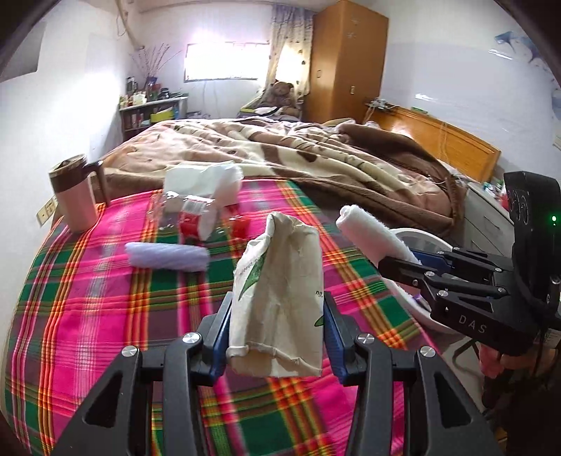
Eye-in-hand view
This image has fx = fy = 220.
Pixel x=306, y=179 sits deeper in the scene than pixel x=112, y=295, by 35 cm.
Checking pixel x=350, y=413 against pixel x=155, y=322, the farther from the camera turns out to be pixel x=155, y=322.
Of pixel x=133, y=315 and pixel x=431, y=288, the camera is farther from pixel x=133, y=315.
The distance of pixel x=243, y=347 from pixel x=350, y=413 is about 15 cm.
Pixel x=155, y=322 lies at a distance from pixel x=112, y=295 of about 8 cm.
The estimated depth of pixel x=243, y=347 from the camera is 8 cm.
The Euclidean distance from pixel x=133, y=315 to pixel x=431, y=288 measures 28 cm.
